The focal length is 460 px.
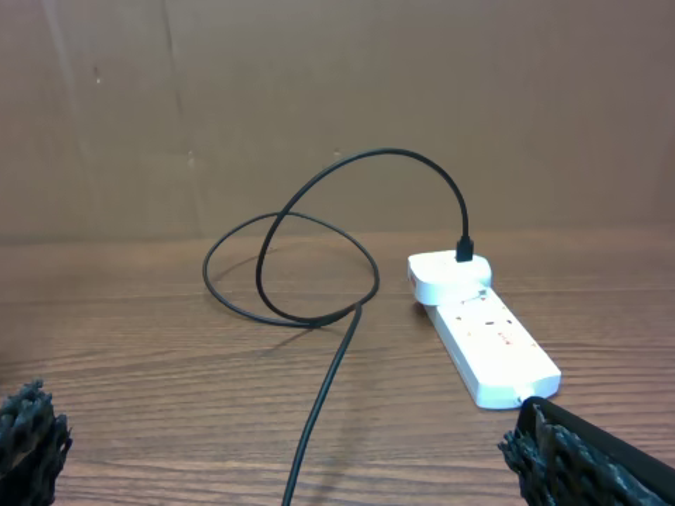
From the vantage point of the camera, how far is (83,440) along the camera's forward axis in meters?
0.31

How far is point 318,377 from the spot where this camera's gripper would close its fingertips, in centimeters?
27.9

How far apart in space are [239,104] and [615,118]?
45.0 centimetres

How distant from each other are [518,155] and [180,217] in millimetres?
448

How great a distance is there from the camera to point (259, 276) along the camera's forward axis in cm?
46.9

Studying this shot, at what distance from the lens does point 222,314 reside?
17.78 inches

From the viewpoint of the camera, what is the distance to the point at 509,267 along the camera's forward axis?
52.2 cm

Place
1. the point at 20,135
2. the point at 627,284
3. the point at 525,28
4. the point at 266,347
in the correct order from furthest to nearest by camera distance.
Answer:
the point at 20,135 → the point at 525,28 → the point at 627,284 → the point at 266,347

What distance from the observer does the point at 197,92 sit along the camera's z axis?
21.41 inches

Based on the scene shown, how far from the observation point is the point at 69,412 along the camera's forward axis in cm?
33.3

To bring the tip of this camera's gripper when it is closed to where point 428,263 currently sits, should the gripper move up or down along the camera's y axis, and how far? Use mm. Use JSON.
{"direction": "up", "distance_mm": 25}

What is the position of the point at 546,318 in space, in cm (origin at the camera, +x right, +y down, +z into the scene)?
(18.8, 6.0, 43.3)

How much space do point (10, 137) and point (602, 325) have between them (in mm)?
713

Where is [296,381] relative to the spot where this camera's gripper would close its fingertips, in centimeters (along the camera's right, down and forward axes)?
(-2.5, 6.8, 26.8)

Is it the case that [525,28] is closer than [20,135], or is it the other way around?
[525,28]

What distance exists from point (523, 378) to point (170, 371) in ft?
0.89

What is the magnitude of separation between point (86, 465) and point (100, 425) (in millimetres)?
35

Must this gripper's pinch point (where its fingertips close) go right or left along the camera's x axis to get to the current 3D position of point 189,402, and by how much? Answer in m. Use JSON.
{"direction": "left", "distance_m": 0.105}

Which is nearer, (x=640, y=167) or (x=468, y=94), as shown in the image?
(x=468, y=94)

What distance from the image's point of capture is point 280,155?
58.2cm

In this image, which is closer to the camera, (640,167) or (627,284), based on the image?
(627,284)

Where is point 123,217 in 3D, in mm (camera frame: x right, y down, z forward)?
(-302, -50, 616)

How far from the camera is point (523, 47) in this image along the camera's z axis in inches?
20.97

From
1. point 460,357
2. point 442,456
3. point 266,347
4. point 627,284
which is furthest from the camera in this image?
point 627,284

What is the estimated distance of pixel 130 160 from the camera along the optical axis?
1.903 ft

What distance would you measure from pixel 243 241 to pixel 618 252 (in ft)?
1.48

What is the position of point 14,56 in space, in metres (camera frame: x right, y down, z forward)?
(-0.395, -0.240, 0.519)
